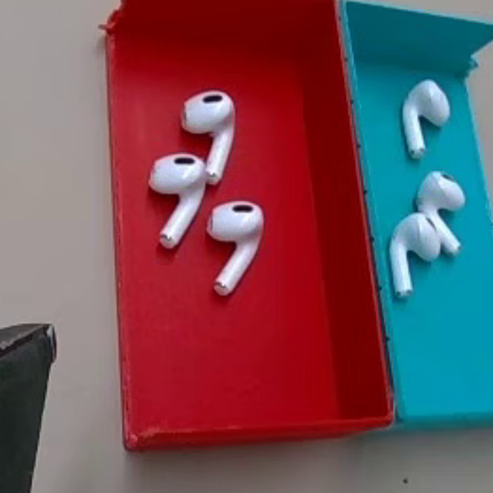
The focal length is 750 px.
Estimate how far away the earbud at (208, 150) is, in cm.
25.3
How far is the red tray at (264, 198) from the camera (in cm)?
23.8
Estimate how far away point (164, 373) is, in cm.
22.5
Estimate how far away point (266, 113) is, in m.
0.265
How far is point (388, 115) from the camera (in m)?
0.283
